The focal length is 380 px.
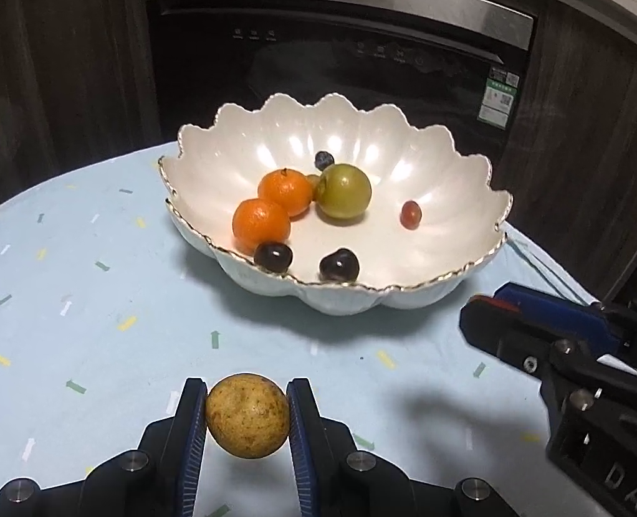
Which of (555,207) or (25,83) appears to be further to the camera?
(555,207)

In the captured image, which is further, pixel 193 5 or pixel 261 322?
pixel 193 5

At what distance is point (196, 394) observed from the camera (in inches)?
4.09

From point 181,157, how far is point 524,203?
1.643 ft

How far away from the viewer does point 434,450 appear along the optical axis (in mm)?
199

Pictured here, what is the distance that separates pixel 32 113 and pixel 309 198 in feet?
1.40

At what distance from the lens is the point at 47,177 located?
468 mm

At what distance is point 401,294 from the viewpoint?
0.21 m

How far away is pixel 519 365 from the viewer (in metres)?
0.11

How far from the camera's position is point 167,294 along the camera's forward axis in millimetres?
261

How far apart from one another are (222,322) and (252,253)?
0.06 meters

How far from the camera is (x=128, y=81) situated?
1.897 ft

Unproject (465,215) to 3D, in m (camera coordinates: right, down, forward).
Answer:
(0.131, -0.039, 0.321)

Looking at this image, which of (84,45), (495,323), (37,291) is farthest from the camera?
(84,45)

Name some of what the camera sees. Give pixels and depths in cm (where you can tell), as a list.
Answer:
- bench (76,304): 23.9 cm
- green fruit (343,193): 30.9 cm
- speckled yellow fruit (246,416): 9.9 cm
- blueberry (323,159)
- black oven (351,49): 48.3 cm
- small red fruit (410,215): 33.1 cm

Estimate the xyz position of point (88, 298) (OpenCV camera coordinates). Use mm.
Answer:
(-170, 27, 246)

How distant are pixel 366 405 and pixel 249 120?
0.29 meters

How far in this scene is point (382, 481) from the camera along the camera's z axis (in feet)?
0.23
